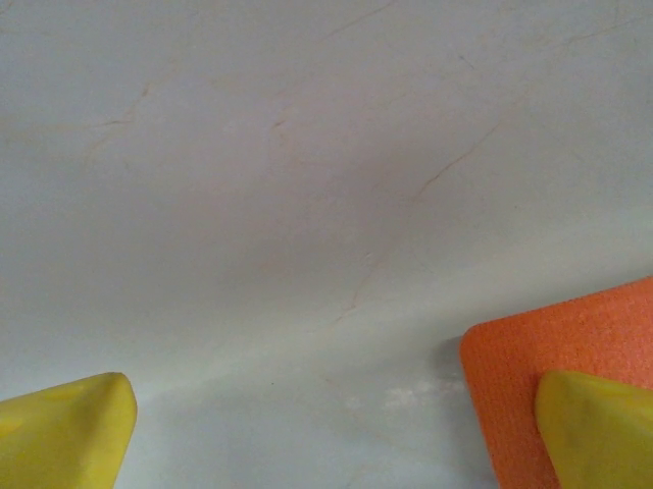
### Is the holder at (551, 351) farther from the camera than the point at (28, 168), or is it the other way around?
The point at (28, 168)

### What's the spatial distance between the point at (273, 110) and the holder at (551, 351)?
10.3 cm

### Compute the depth of the point at (549, 18) in camera coordinates.
10.0 cm

### Measure how far the point at (490, 170) and the point at (372, 220) are from each other.
3.4 cm

